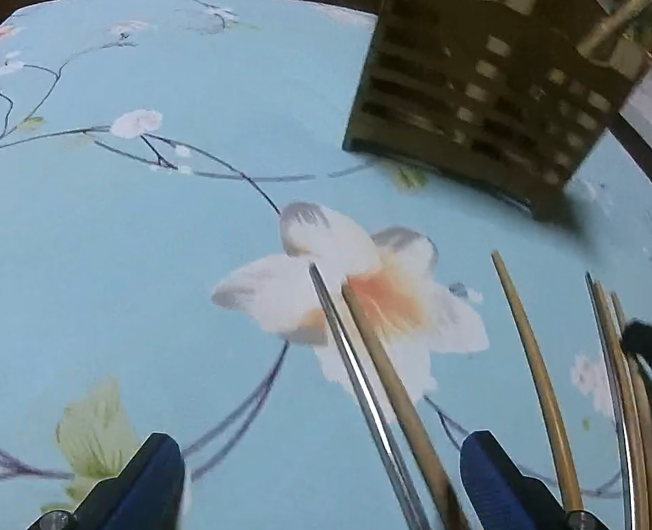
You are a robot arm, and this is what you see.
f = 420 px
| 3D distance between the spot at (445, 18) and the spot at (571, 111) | 88 millimeters |
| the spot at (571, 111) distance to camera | 199 millimeters |
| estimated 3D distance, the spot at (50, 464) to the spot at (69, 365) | 36 millimeters |
